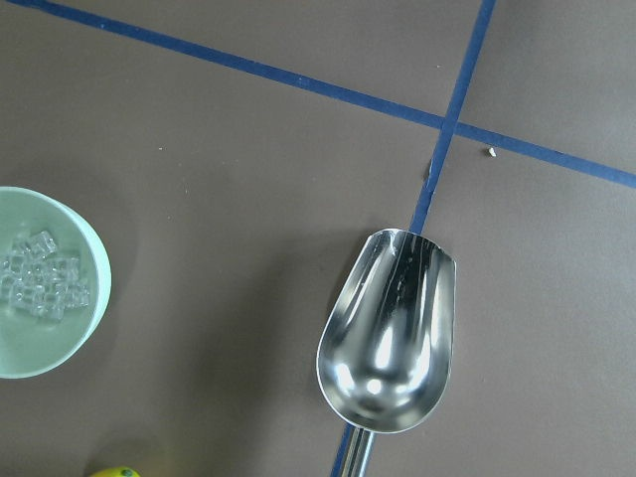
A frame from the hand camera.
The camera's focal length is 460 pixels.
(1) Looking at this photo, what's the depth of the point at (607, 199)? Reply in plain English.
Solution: The point at (607, 199) sits 36.1 centimetres from the camera.
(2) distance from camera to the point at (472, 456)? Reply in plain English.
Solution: The range from the camera to the point at (472, 456) is 37.1 centimetres.
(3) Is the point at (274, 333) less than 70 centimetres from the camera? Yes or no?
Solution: yes
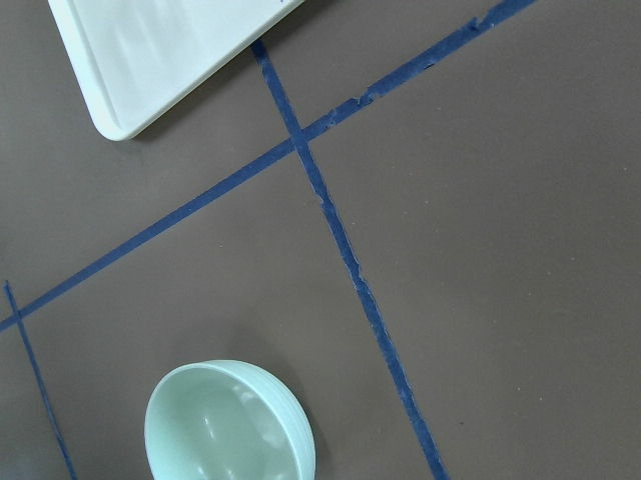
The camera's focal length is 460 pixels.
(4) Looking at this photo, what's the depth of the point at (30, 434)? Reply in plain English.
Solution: The point at (30, 434) sits 52.1 centimetres from the camera.
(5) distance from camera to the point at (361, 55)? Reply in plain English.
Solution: The range from the camera to the point at (361, 55) is 29.6 centimetres.
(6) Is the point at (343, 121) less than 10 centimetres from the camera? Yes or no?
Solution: no
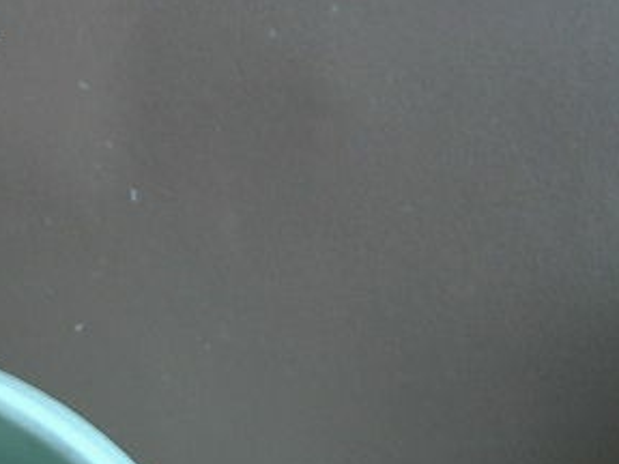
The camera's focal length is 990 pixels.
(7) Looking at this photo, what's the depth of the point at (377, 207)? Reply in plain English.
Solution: The point at (377, 207) sits 17.2 centimetres from the camera.
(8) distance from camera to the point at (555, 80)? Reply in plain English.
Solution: The range from the camera to the point at (555, 80) is 17.2 centimetres.
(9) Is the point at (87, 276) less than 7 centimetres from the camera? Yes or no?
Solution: no
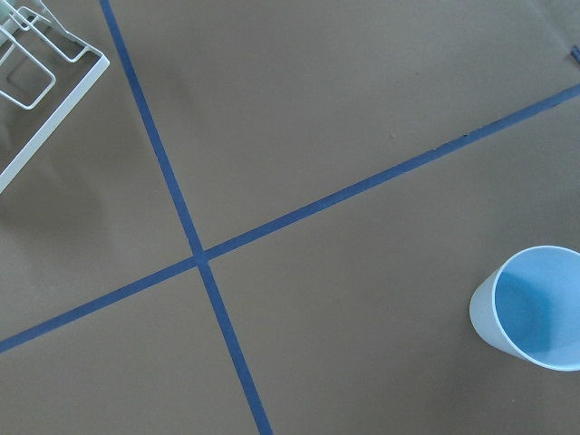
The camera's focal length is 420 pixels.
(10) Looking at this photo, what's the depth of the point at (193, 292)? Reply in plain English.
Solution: The point at (193, 292) sits 36.8 centimetres from the camera.
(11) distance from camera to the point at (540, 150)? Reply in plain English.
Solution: The range from the camera to the point at (540, 150) is 37.3 centimetres.
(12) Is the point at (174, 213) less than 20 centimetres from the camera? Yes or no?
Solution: no
